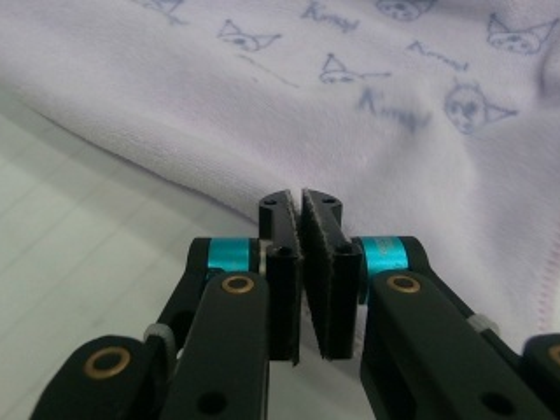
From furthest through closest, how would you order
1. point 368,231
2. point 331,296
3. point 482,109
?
point 482,109 → point 368,231 → point 331,296

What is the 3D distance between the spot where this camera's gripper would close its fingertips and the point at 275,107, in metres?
0.047

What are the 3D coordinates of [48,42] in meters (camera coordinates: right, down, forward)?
(-0.099, -0.071, 0.155)

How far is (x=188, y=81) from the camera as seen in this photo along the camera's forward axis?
14.3 cm

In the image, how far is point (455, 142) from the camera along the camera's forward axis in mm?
150

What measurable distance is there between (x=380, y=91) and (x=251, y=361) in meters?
0.126

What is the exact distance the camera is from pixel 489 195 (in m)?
0.142

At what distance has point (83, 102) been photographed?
0.134 metres

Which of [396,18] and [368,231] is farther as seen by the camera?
[396,18]

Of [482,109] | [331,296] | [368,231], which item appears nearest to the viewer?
[331,296]

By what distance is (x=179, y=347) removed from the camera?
0.069 m

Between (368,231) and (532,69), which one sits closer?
(368,231)

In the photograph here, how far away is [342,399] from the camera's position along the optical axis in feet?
0.358

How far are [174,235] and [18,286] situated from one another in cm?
5.5

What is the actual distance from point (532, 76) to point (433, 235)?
10.8 centimetres

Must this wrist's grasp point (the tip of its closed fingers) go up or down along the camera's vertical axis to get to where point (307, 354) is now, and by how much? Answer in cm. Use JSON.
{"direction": "down", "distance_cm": 3.5}

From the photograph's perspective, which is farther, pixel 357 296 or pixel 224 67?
pixel 224 67

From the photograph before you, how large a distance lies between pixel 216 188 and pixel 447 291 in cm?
7.2

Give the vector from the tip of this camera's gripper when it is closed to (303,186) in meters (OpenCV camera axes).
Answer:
(0.005, -0.014, 0.008)

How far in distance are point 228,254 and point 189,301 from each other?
0.55 inches

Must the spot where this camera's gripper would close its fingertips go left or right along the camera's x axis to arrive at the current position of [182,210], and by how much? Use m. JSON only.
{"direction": "left", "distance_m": 0.037}

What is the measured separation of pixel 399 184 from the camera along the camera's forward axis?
0.124 m

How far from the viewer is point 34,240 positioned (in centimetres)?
13.1

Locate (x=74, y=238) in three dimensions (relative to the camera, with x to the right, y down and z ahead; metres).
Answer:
(-0.074, 0.010, 0.131)

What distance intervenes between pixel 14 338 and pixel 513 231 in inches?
6.64

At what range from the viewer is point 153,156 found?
0.424 ft

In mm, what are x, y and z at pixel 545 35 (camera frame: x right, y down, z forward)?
(122, -81, 183)
